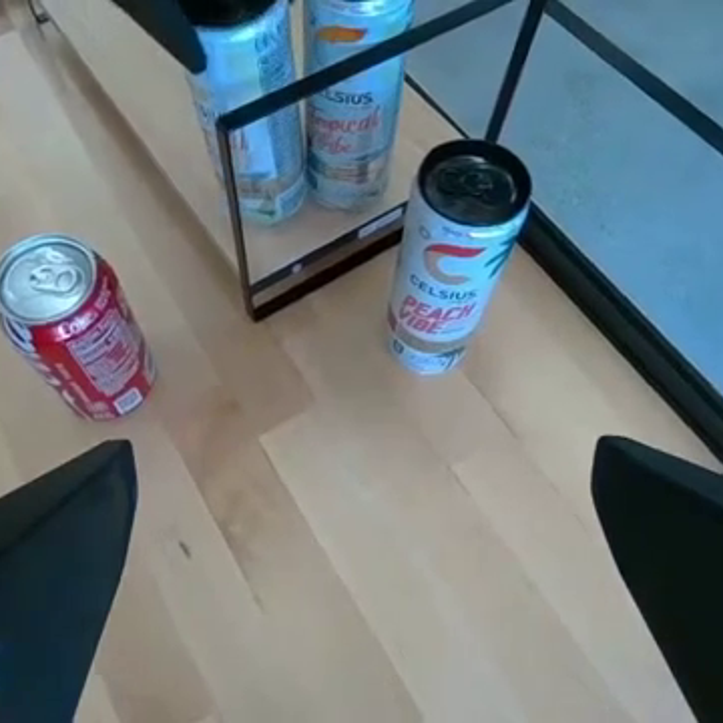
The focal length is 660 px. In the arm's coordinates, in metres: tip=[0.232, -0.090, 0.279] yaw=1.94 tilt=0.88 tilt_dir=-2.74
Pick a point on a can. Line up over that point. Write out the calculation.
Can: at (354, 109)
Where the gripper would land: (341, 652)
Gap right in the image ≈ 0.010 m
Gap up in the image ≈ 0.262 m
Image right, in the arm's axes = (cos(yaw), sin(yaw)) = (cos(1.94), sin(1.94)) = (-0.361, 0.933)
Image up, in the arm's axes = (-sin(yaw), cos(yaw)) = (-0.933, -0.361)
Move = gap right × image right + gap up × image up = 0.010 × (-0.361, 0.933) + 0.262 × (-0.933, -0.361) = (-0.248, -0.085) m
New position = tip + move = (0.232, -0.090) + (-0.248, -0.085) = (-0.016, -0.175) m
Length of the move = √((-0.248)² + (-0.085)²) = 0.262 m
Lined up before the move (within 0.02 m)? 0.262 ≥ 0.02, so no
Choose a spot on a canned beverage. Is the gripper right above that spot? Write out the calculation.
Canned beverage: at (65, 314)
Where the gripper would land: (341, 652)
Gap right in the image ≈ -0.135 m
Gap up in the image ≈ 0.140 m
Image right, in the arm's axes = (cos(yaw), sin(yaw)) = (cos(1.94), sin(1.94)) = (-0.361, 0.933)
Image up, in the arm's axes = (-sin(yaw), cos(yaw)) = (-0.933, -0.361)
Move = gap right × image right + gap up × image up = -0.135 × (-0.361, 0.933) + 0.140 × (-0.933, -0.361) = (-0.082, -0.176) m
New position = tip + move = (0.232, -0.090) + (-0.082, -0.176) = (0.150, -0.266) m
Length of the move = √((-0.082)² + (-0.176)²) = 0.194 m
Lined up (within 0.02 m)? 0.194 ≥ 0.02, so no
